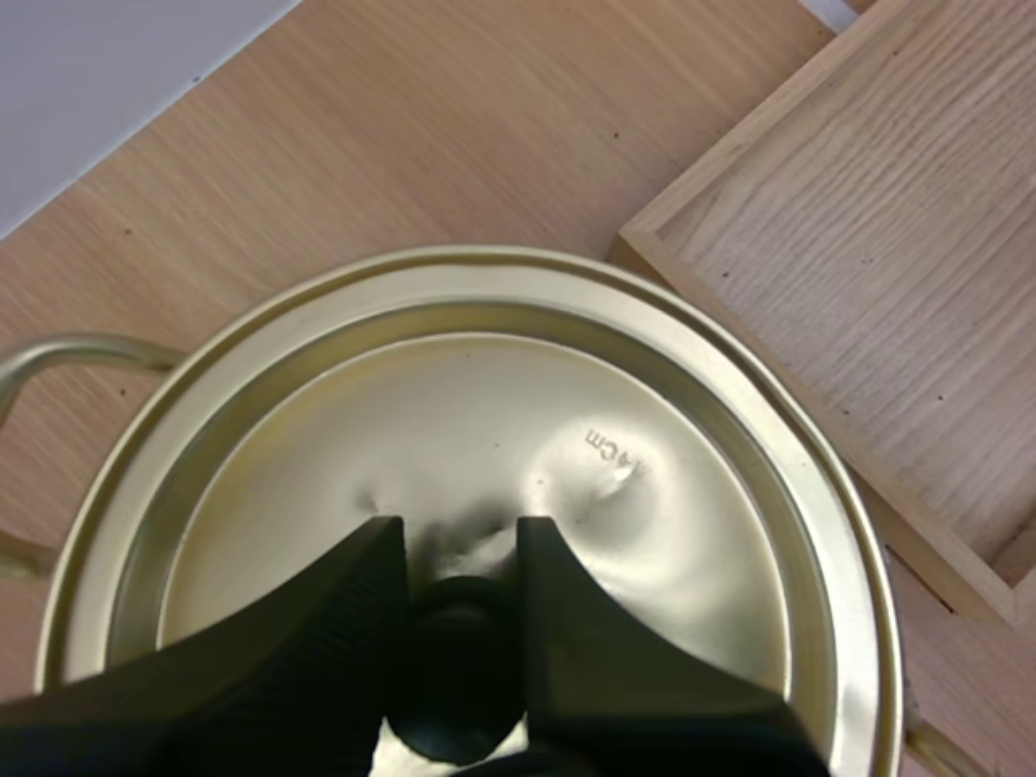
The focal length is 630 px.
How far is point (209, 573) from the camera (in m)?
0.133
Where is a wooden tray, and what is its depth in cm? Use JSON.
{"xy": [853, 230], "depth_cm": 20.8}
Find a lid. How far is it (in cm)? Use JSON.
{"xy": [450, 389], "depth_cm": 13.8}
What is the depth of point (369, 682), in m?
0.101
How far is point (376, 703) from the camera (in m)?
0.106
